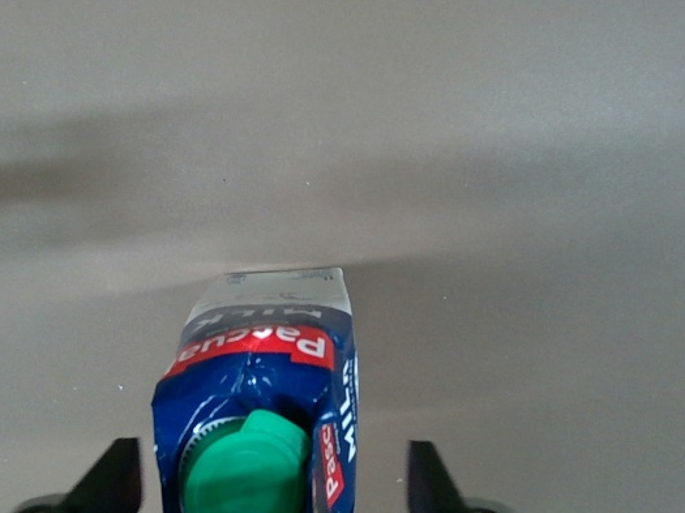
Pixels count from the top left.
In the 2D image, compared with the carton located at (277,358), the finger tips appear lower.
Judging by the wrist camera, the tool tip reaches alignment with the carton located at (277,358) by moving up.
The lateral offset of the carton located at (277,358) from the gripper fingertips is 0.3cm right.
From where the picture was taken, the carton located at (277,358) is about 13.8cm away.
